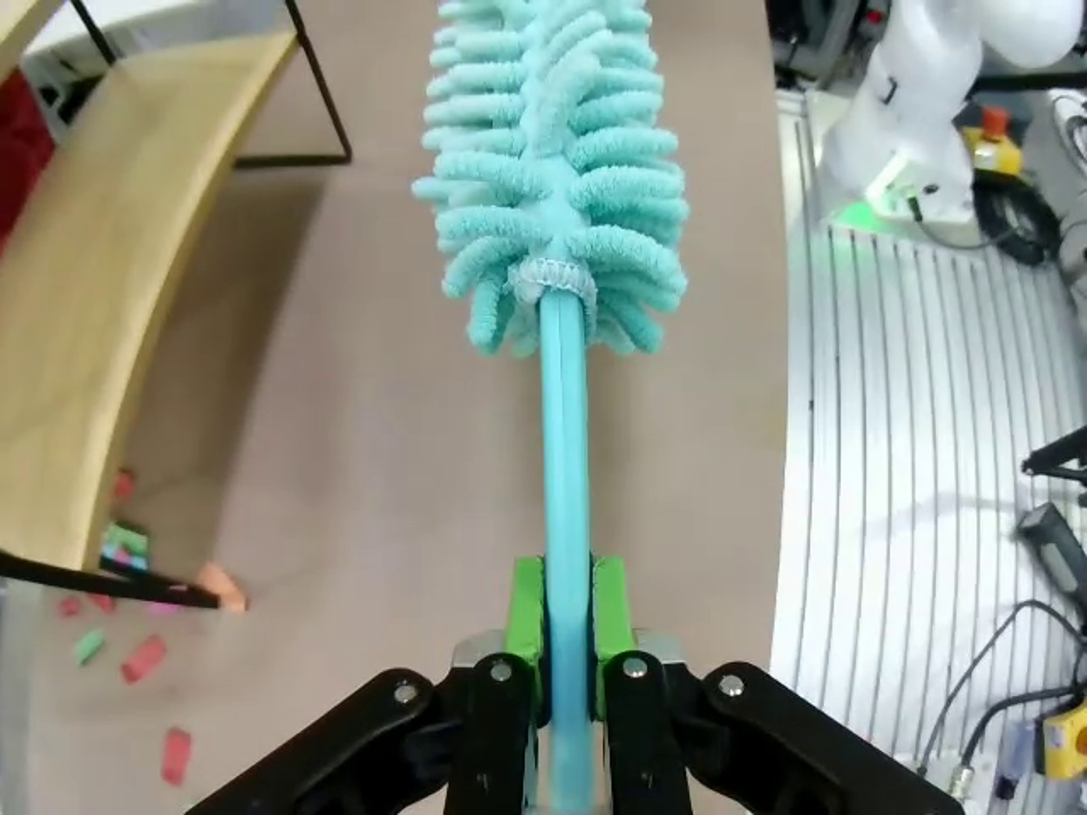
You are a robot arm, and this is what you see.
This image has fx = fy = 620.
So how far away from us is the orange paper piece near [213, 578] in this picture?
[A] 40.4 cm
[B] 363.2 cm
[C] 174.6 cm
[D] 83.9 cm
[A] 40.4 cm
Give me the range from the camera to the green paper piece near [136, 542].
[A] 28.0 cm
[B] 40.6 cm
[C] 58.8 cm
[B] 40.6 cm
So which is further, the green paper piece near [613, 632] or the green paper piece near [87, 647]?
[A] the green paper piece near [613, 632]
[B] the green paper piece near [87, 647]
[B] the green paper piece near [87, 647]
